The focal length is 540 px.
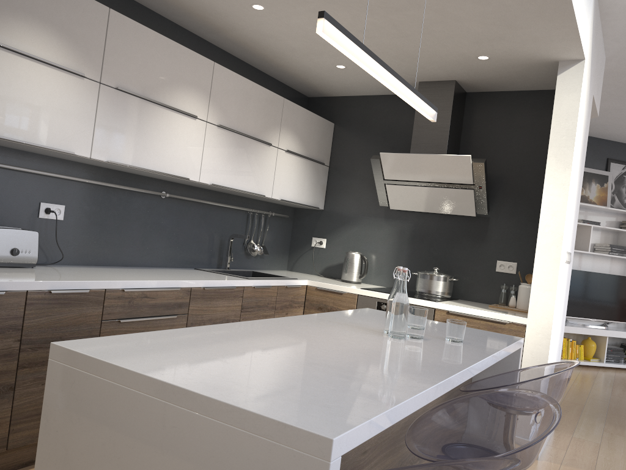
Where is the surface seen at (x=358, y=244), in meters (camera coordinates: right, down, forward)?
(0.40, 0.08, 4.75)

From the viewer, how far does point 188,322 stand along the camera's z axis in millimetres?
3186

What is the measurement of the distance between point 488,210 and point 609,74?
2054 mm

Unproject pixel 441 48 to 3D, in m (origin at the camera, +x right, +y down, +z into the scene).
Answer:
(0.83, -1.20, 3.49)

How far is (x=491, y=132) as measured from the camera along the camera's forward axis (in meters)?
4.23

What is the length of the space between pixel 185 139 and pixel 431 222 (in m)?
2.10

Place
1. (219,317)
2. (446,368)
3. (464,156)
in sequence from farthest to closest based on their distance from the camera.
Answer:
(464,156) > (219,317) > (446,368)

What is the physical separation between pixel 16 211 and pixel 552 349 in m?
3.28

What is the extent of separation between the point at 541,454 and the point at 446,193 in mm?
1912

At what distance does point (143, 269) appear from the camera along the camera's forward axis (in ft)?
11.4

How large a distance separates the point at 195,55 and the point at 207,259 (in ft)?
4.98

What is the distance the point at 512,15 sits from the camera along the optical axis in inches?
114

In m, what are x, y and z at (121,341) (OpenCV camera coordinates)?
(-0.51, 0.28, 1.43)

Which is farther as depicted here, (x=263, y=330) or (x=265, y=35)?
(x=265, y=35)

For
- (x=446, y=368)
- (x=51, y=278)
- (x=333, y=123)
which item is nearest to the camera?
(x=446, y=368)

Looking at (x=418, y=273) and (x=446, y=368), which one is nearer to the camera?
(x=446, y=368)

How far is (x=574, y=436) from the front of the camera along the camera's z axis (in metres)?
3.91

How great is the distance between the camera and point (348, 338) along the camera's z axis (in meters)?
1.91

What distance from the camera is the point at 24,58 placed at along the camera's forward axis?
2.49 meters

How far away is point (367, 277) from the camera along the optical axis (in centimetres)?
469

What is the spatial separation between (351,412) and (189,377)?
1.18ft

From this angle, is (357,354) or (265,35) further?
(265,35)

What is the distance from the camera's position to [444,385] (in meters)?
1.46
